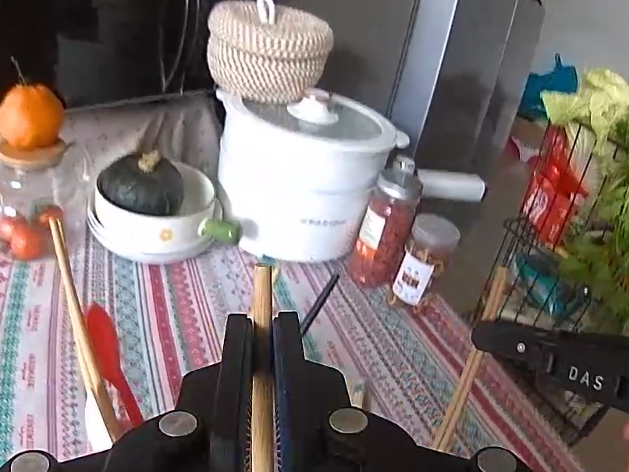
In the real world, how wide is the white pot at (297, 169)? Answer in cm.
Something like 21 centimeters.

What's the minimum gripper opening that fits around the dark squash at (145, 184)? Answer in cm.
I'd put it at 11 centimeters.

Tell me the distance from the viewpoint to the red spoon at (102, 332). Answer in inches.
Roughly 10 inches from the viewpoint.

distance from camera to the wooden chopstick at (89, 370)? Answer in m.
The camera is 0.25 meters from the wooden chopstick at (89, 370).

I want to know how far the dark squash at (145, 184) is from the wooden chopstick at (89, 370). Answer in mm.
About 329 millimeters, straight-line.

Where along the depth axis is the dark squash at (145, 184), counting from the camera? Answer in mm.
555 millimeters, roughly.

